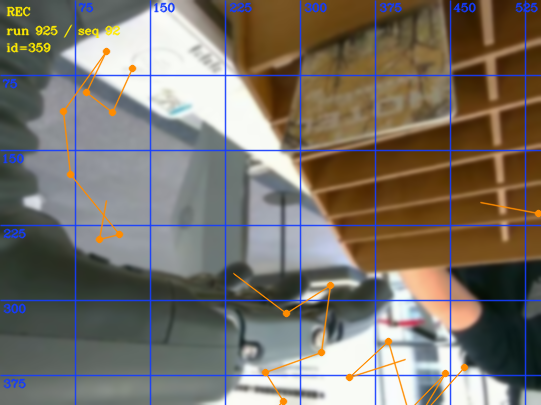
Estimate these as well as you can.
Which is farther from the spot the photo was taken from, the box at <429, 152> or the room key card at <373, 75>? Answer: box
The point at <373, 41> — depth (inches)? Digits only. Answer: 5.2
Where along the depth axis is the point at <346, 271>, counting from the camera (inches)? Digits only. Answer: 206.9
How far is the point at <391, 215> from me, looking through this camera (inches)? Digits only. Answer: 9.0
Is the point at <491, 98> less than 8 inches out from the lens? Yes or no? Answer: yes
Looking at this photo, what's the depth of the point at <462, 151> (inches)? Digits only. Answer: 6.8
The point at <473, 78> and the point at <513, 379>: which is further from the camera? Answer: point at <513, 379>
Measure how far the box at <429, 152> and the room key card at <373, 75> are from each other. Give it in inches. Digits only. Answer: 3.1
